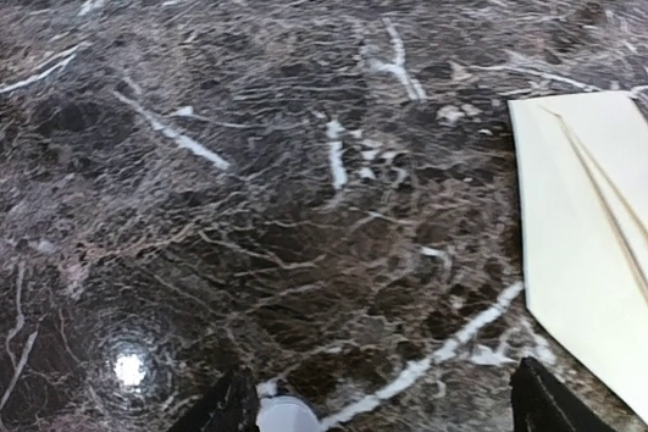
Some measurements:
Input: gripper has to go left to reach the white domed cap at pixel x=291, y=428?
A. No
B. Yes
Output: B. Yes
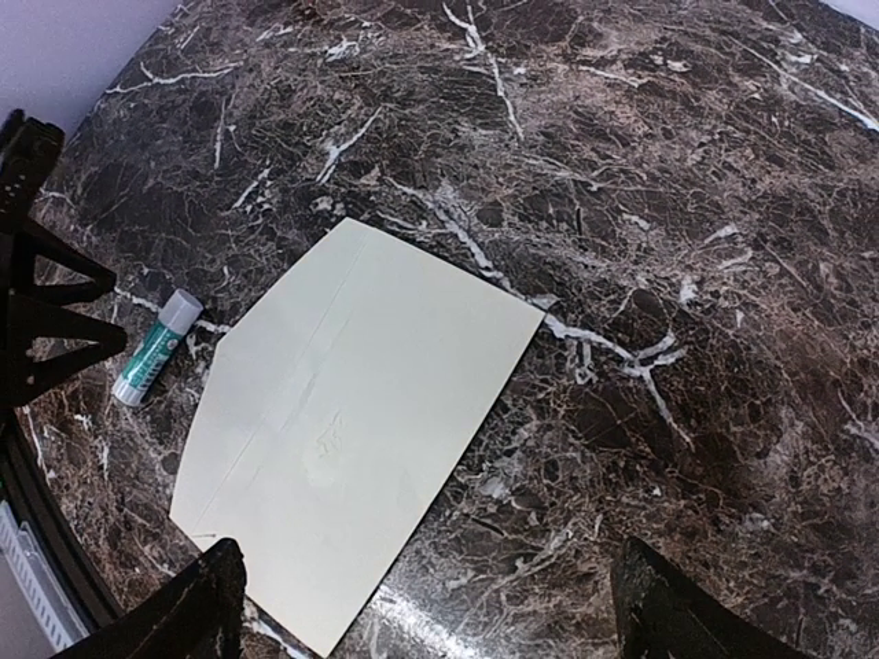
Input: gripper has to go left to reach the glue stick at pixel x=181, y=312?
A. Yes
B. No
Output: A. Yes
